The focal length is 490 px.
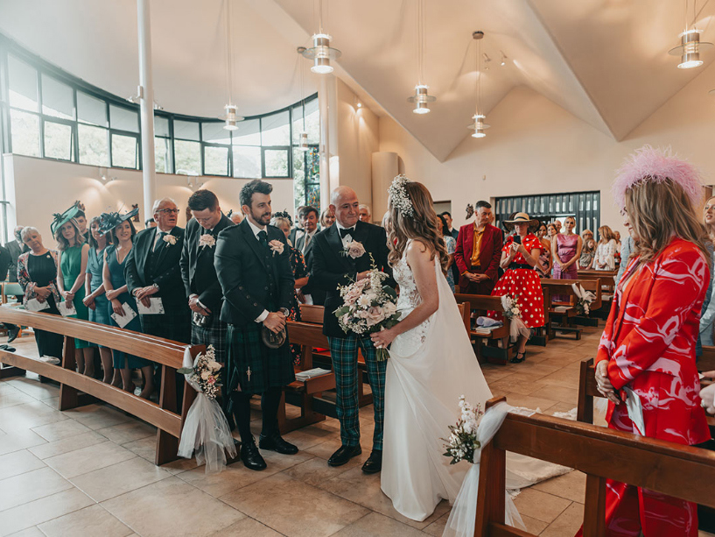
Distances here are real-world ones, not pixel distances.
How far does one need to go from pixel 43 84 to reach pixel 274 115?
639 cm

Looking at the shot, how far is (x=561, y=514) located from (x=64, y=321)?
3892mm

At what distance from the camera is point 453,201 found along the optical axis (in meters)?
14.7

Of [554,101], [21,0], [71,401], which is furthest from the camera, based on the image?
[554,101]

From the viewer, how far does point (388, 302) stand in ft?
8.07

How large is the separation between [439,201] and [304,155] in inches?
178

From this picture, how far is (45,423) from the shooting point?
386cm

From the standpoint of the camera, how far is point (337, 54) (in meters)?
6.56

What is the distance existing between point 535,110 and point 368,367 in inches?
485

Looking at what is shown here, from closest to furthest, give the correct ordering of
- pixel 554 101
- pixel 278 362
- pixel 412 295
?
1. pixel 412 295
2. pixel 278 362
3. pixel 554 101

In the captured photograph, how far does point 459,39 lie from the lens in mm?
10651

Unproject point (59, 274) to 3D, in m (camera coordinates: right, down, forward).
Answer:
(-3.26, 0.07, 5.49)

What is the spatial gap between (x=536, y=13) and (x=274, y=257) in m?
6.02

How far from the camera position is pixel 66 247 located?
16.4 ft

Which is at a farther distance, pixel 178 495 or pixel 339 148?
pixel 339 148

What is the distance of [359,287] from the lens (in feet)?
8.12

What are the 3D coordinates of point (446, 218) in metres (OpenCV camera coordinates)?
(1.25, -0.70, 6.83)

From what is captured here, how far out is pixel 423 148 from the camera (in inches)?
602

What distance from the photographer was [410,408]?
7.84ft

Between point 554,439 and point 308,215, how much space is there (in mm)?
4131

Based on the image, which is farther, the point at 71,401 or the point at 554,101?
the point at 554,101

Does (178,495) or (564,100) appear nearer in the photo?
(178,495)

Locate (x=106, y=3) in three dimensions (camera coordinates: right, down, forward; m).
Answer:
(-5.27, -5.56, 10.48)
